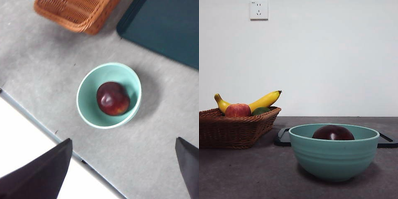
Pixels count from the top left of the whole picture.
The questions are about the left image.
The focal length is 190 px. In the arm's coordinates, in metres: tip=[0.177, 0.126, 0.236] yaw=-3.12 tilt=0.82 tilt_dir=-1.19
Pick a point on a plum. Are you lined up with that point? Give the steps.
Plum: pixel (112, 98)
Spot straight below the gripper: (168, 162)
Error right in the image ≈ -0.075 m
Error up in the image ≈ 0.100 m
Image right, in the arm's axes = (cos(yaw), sin(yaw)) = (cos(-3.12), sin(-3.12)) = (-1.000, -0.022)
Image up, in the arm's axes = (-sin(yaw), cos(yaw)) = (0.022, -1.000)
Move = error right × image right + error up × image up = -0.075 × (-1.000, -0.022) + 0.100 × (0.022, -1.000) = (0.077, -0.098) m
New position = tip + move = (0.177, 0.126) + (0.077, -0.098) = (0.254, 0.028) m
Length of the move = √(0.077² + (-0.098)²) = 0.125 m
Lined up (within 0.02 m)? 0.125 ≥ 0.02, so no
